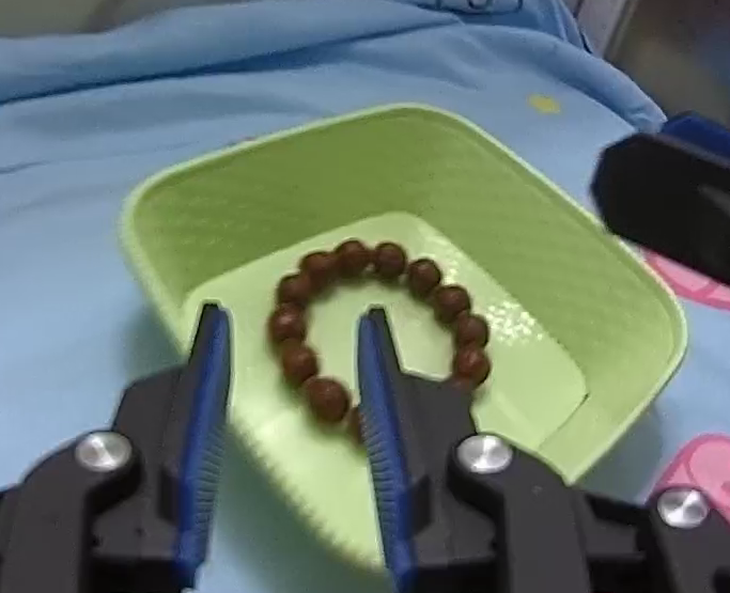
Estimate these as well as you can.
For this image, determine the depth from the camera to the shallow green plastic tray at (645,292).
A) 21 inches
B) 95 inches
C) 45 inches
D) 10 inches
D) 10 inches
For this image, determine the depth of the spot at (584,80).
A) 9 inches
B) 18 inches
B) 18 inches
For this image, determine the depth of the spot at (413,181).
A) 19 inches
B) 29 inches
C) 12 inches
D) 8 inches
C) 12 inches
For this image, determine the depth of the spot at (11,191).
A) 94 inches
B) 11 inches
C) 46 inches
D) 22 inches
B) 11 inches
